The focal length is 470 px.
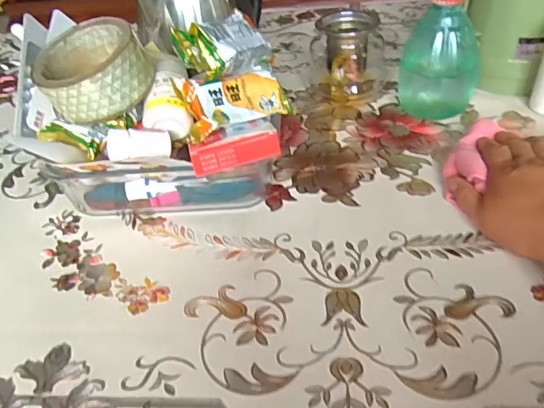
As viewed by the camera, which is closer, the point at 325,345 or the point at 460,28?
the point at 325,345

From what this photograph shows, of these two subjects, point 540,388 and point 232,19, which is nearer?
point 540,388

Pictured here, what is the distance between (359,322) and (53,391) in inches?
8.68

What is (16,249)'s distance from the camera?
1.429ft

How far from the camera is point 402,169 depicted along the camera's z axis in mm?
468

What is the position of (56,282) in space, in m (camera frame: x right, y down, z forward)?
(-0.183, 0.067, 0.401)

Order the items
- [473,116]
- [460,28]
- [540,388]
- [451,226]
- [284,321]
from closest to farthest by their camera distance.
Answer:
[540,388] < [284,321] < [451,226] < [460,28] < [473,116]

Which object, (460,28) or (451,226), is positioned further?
(460,28)

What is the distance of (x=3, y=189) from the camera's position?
50.3 centimetres

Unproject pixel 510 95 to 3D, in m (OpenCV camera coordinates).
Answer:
(0.278, -0.126, 0.552)

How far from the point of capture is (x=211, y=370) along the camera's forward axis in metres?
0.327

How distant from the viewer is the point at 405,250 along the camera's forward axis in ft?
1.281

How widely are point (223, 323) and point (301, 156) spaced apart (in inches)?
8.36

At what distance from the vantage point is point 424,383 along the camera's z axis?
306 mm

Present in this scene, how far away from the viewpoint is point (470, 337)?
32.7 centimetres

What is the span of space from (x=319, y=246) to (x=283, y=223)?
0.142ft

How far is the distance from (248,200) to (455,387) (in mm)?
237

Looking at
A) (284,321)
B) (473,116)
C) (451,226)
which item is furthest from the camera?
(473,116)

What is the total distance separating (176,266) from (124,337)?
2.89 inches

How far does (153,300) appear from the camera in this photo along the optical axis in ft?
1.239

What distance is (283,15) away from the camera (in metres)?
0.807

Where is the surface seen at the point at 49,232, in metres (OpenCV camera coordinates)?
(-0.211, 0.027, 0.447)
